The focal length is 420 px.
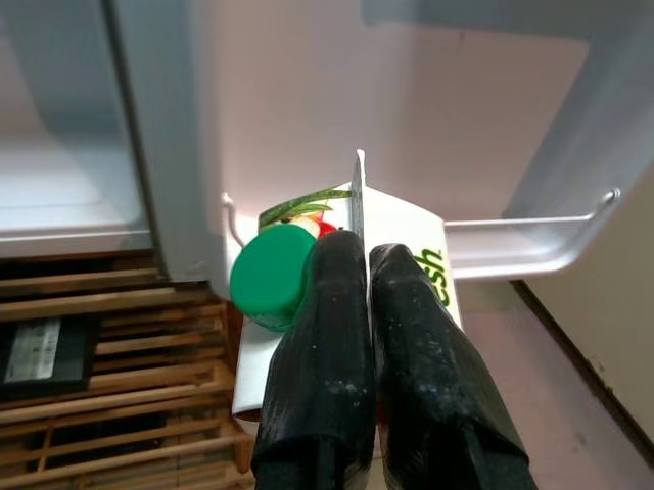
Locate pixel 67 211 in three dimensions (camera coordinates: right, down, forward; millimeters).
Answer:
(-224, -25, 355)

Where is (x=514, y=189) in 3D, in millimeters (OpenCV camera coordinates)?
(159, -44, 352)

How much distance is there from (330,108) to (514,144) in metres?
0.154

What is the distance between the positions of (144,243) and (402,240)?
11.26 inches

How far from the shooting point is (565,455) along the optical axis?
841mm

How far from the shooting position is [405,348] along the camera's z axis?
63mm

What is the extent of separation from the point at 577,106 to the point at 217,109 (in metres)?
0.254

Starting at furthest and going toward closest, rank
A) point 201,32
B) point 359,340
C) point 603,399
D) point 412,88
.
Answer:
point 603,399
point 412,88
point 201,32
point 359,340

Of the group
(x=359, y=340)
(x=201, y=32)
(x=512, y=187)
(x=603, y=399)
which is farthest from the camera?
(x=603, y=399)

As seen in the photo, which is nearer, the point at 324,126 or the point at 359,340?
the point at 359,340

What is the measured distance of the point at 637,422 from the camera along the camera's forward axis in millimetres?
838

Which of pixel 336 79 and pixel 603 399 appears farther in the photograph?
pixel 603 399

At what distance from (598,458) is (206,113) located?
1014 mm

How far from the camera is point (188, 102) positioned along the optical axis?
0.749 ft

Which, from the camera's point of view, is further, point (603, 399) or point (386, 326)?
point (603, 399)

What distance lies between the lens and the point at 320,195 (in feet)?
0.446

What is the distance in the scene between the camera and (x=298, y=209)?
13.2 centimetres

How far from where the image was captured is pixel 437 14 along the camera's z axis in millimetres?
239

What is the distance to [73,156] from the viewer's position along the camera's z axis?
41.4cm

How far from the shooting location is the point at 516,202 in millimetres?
360

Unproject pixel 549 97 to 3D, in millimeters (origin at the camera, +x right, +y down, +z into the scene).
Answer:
(160, -104, 297)

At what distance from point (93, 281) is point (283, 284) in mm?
300

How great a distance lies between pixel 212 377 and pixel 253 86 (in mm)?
369
